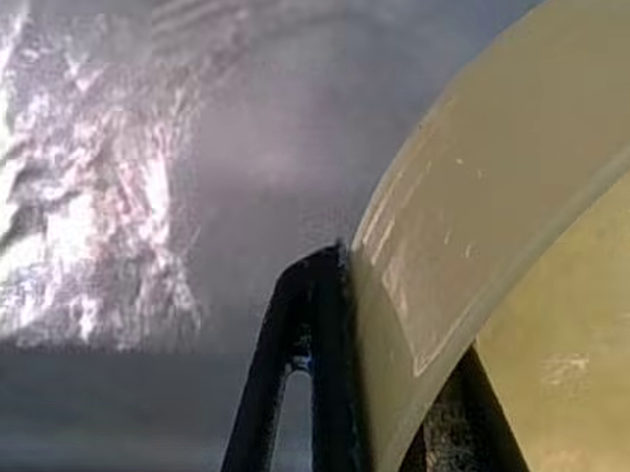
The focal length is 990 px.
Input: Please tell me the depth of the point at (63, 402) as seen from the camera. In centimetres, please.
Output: ~36.8 centimetres
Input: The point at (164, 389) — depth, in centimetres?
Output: ~37.7 centimetres
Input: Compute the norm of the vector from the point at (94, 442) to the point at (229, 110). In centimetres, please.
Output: ~13.7 centimetres
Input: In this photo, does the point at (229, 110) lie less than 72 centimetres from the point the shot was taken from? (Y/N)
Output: Y
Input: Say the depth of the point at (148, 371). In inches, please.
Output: ~14.7 inches
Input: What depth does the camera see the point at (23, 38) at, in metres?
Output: ~0.328 metres
